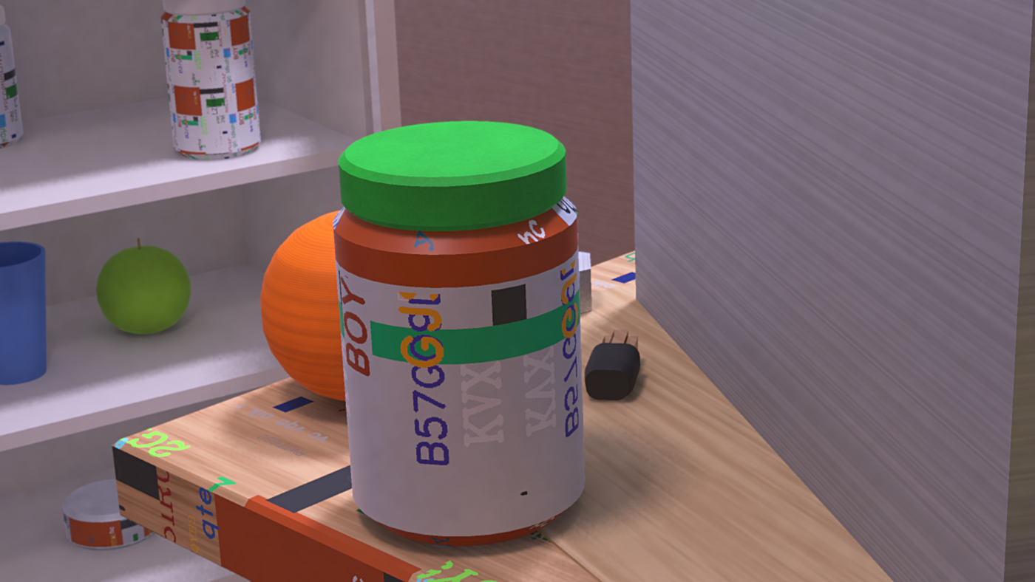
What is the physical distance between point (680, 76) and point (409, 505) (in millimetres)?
193

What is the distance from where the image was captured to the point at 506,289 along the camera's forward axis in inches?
20.41

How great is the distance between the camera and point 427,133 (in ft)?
1.817

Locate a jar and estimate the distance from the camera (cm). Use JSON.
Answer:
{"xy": [460, 330], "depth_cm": 51.9}

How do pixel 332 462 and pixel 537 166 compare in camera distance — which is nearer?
pixel 537 166

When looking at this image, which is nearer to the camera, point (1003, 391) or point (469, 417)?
point (1003, 391)

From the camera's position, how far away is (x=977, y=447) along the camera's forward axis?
0.457 m

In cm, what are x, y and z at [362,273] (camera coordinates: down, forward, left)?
(-0.5, 52.5, 4.2)

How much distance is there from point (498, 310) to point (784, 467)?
0.397 ft

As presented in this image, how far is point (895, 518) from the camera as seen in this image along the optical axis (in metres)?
0.511

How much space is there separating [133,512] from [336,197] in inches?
43.23

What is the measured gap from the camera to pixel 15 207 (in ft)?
4.933

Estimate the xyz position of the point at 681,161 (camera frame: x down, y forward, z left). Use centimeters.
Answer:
(-4.4, 66.1, -5.6)

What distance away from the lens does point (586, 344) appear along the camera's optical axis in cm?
69.4

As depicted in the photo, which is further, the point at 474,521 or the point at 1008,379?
the point at 474,521

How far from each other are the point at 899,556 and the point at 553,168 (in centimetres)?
13.9

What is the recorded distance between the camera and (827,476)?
55.7 cm

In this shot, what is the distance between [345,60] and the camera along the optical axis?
5.397ft
